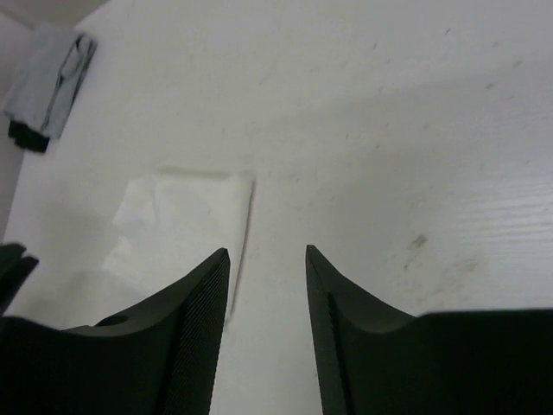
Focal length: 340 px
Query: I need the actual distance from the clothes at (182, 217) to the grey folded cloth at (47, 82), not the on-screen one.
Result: roughly 16.6 inches
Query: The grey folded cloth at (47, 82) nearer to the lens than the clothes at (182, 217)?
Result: No.
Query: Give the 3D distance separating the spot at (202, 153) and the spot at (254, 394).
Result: They're about 9.1 inches apart.
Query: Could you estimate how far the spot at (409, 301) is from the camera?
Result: 8.5 inches from the camera.
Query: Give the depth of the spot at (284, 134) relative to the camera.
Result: 11.8 inches or so.
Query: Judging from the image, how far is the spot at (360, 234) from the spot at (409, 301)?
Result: 2.1 inches or so.
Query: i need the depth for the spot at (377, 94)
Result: Around 10.2 inches.
